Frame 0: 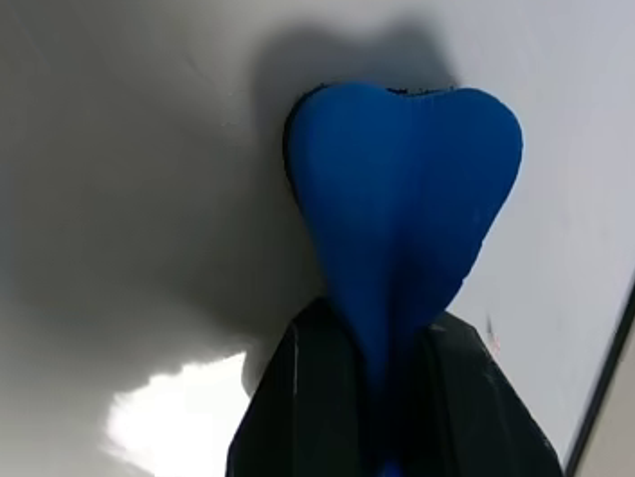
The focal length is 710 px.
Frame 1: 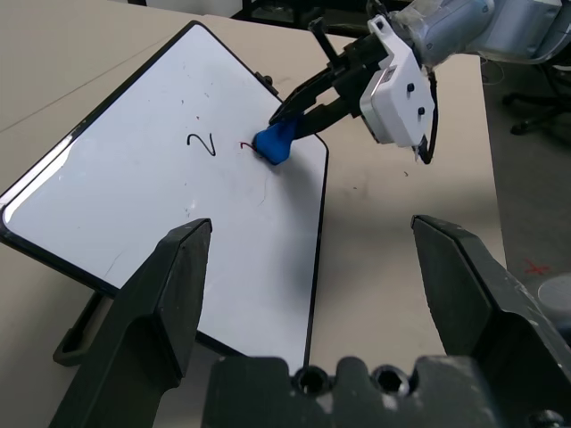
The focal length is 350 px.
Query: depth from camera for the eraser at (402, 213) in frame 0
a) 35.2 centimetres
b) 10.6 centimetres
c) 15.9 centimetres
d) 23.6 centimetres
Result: b
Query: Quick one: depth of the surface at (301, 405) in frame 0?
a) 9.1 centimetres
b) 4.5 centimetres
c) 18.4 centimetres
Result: a
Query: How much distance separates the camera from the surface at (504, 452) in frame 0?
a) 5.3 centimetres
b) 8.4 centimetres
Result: b
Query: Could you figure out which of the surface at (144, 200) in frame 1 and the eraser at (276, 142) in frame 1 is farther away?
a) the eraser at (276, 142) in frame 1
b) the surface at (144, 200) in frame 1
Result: a
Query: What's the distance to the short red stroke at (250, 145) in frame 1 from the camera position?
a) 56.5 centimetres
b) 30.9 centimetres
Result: b
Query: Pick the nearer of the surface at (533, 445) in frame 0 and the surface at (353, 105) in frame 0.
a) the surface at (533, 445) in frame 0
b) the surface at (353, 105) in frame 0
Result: a
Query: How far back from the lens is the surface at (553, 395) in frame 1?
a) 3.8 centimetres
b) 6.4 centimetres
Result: b
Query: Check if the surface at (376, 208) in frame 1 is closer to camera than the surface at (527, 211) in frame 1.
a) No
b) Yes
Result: b
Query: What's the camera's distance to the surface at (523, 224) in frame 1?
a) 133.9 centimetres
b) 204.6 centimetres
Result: a
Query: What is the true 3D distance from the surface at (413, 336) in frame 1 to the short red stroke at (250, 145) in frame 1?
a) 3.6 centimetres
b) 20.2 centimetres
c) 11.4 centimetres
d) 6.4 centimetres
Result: b
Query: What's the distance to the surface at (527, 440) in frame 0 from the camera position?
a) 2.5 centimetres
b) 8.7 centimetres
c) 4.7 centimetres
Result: b
